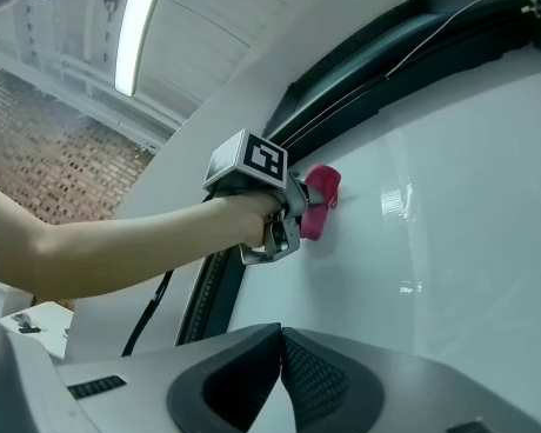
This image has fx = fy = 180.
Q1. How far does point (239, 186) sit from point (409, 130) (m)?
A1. around 0.314m

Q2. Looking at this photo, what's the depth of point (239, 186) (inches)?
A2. around 8.1in

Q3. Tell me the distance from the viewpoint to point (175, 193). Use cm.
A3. around 50.3cm

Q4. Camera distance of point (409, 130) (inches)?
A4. around 10.0in

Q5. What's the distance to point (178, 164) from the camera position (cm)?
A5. around 53.3cm

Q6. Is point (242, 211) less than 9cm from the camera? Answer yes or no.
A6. no

